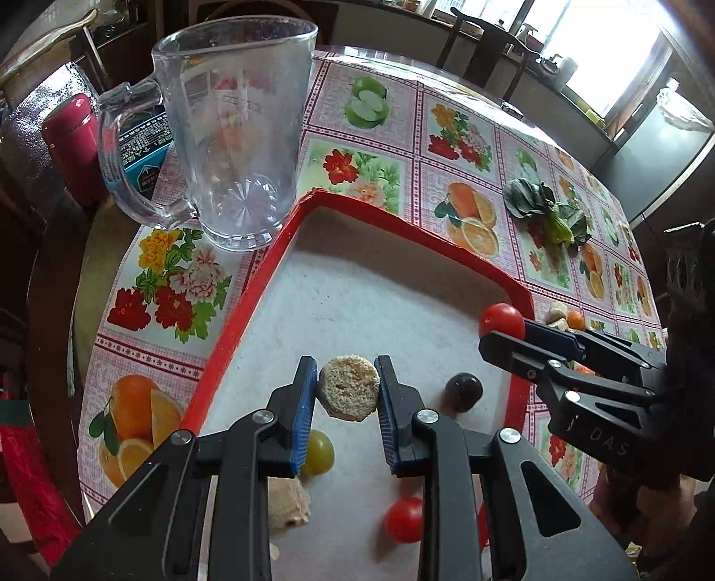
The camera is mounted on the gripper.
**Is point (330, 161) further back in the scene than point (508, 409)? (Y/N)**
Y

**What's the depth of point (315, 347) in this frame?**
17.6 cm, roughly.

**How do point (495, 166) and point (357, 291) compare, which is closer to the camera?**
Should be point (357, 291).

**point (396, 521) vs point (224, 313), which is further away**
It would be point (224, 313).

